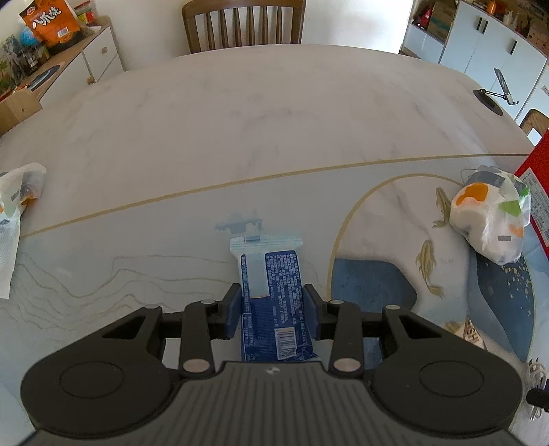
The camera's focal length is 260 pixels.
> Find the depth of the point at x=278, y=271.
6.2 in.
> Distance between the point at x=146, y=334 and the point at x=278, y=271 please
3.8 in.
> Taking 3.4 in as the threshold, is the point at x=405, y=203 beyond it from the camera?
Yes.
